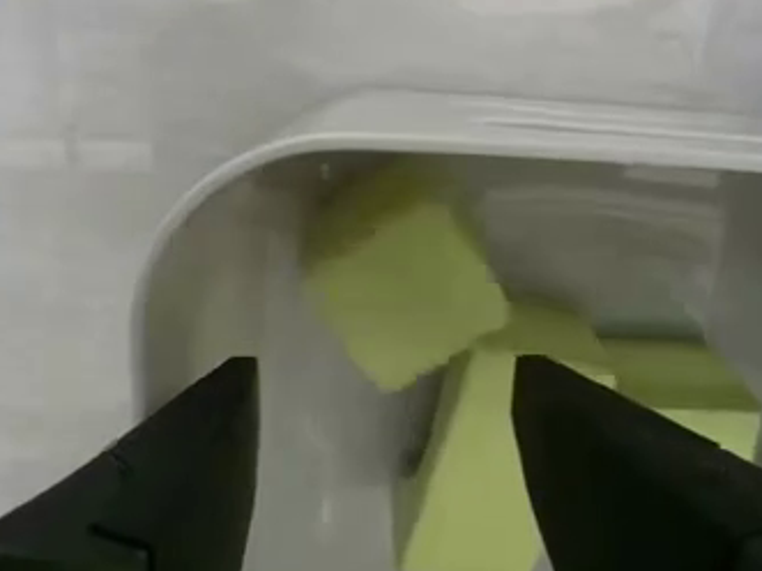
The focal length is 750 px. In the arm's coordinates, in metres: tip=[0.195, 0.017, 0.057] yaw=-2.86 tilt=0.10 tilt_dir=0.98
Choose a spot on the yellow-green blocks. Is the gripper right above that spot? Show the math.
Yellow-green blocks: at (443, 346)
Where the gripper would land: (402, 294)
Offset right in the picture ≈ 0.008 m
Offset up in the picture ≈ -0.011 m
Picture right, in the arm's axes = (cos(yaw), sin(yaw)) = (cos(-2.86), sin(-2.86)) = (-0.961, -0.278)
Picture up, in the arm's axes = (-sin(yaw), cos(yaw)) = (0.278, -0.961)
Move = offset right × picture right + offset up × picture up = 0.008 × (-0.961, -0.278) + (-0.011) × (0.278, -0.961) = (-0.011, 0.008) m
New position = tip + move = (0.195, 0.017) + (-0.011, 0.008) = (0.184, 0.025) m
Length of the move = √((-0.011)² + 0.008²) = 0.014 m
Lined up (within 0.02 m)? 0.014 < 0.02, so yes
